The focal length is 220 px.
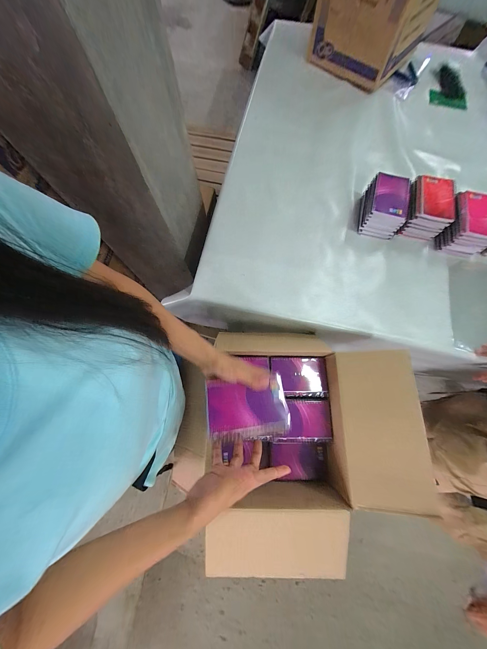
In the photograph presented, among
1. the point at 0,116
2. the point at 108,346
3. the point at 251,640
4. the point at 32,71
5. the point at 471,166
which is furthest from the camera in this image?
the point at 251,640

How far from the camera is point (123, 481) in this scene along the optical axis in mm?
209

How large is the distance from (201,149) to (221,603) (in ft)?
10.084

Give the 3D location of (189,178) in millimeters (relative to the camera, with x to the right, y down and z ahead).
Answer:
(-184, -495, 761)

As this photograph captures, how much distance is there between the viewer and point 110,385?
7.69 inches

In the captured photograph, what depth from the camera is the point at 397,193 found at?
0.599m

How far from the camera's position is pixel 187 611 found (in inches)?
46.73

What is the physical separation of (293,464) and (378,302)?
0.480 m

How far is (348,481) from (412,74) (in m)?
1.517

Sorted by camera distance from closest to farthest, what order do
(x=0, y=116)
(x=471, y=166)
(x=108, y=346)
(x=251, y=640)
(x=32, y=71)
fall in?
(x=108, y=346), (x=32, y=71), (x=0, y=116), (x=471, y=166), (x=251, y=640)

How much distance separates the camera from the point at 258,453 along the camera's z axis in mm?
405

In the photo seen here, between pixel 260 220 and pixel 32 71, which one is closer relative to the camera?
pixel 32 71

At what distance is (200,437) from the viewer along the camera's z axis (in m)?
0.490

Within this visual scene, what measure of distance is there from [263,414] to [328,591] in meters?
1.566

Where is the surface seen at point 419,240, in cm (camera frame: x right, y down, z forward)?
(51.5, -24.6, 65.6)

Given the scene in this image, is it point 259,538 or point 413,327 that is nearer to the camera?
point 259,538

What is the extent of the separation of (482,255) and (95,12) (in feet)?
3.263

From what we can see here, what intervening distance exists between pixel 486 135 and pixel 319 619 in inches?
92.19

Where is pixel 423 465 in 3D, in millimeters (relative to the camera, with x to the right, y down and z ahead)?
(326, 256, 406)

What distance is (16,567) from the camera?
0.450ft

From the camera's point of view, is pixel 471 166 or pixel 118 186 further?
pixel 471 166

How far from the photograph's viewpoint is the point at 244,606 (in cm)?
116.4

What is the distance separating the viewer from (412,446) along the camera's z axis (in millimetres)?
422
